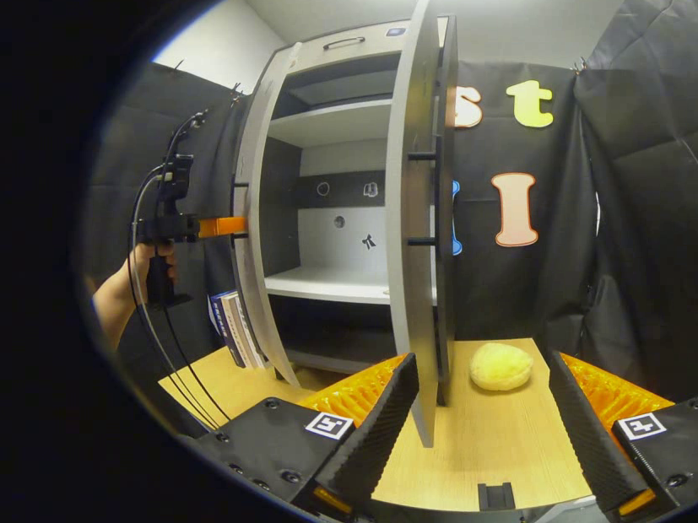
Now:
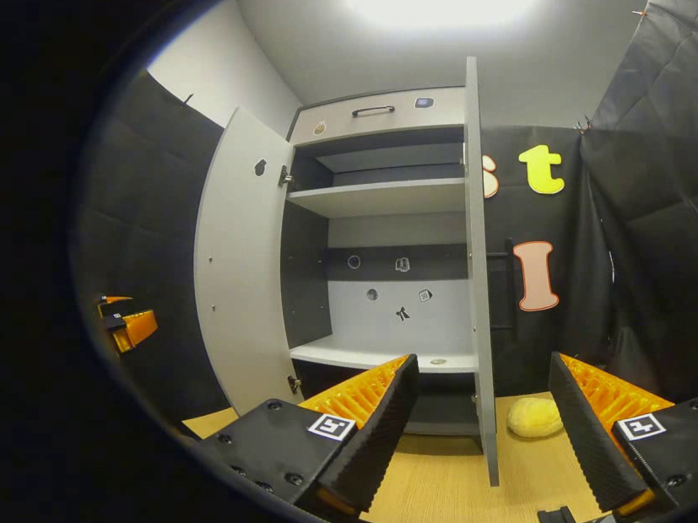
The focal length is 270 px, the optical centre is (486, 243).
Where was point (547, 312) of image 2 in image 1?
[524, 249]
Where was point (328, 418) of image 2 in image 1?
on the gripper
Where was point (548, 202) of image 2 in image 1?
[534, 136]
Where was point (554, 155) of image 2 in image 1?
[544, 91]
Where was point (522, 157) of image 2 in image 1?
[509, 90]
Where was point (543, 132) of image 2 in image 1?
[535, 70]
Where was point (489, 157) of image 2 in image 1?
[475, 89]
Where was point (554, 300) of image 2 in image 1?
[532, 237]
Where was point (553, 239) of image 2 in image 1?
[536, 172]
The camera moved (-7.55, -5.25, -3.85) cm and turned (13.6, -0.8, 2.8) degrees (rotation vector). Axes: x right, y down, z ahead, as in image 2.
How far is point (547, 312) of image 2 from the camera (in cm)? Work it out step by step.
Match in image 1: (524, 249)
Lens distortion: too large to triangulate
Depth ~ 106.0 cm
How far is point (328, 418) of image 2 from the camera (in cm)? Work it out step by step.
Match in image 1: it moves with the camera, so can't triangulate
Depth ~ 6.1 cm
